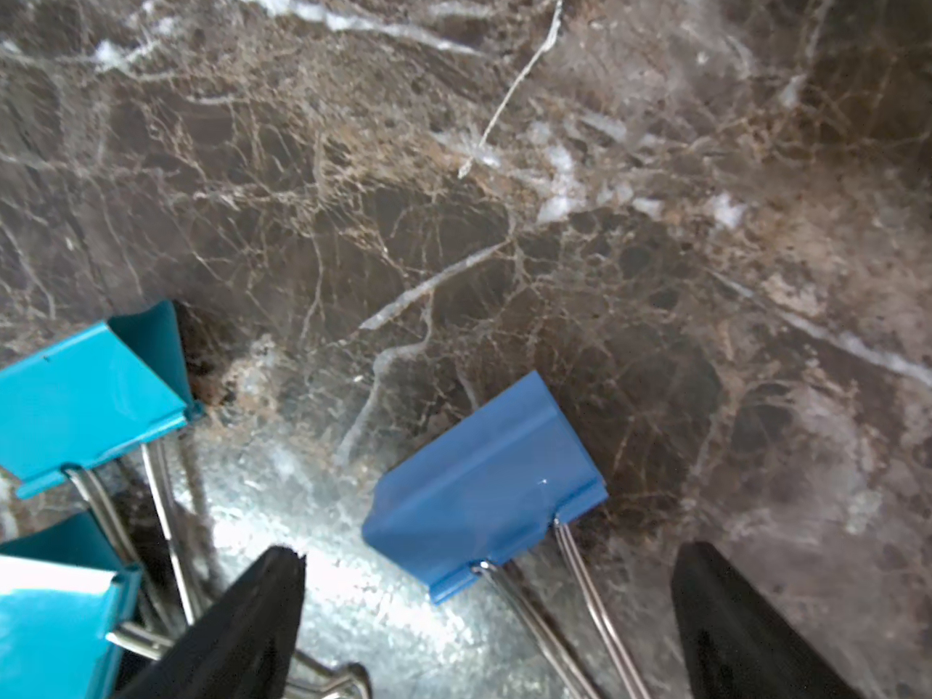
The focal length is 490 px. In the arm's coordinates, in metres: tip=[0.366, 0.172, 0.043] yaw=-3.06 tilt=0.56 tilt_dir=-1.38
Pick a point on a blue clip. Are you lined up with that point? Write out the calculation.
Blue clip: at (483, 477)
Spot straight below the gripper: (488, 535)
Error right in the image ≈ -0.001 m
Error up in the image ≈ 0.014 m
Image right, in the arm's axes = (cos(yaw), sin(yaw)) = (cos(-3.06), sin(-3.06)) = (-0.997, -0.082)
Image up, in the arm's axes = (-sin(yaw), cos(yaw)) = (0.082, -0.997)
Move = error right × image right + error up × image up = -0.001 × (-0.997, -0.082) + 0.014 × (0.082, -0.997) = (0.002, -0.014) m
Goal = tip + move = (0.366, 0.172) + (0.002, -0.014) = (0.368, 0.158) m
Length of the move = √(0.002² + (-0.014)²) = 0.014 m
Lined up (within 0.02 m)? 0.014 < 0.02, so yes
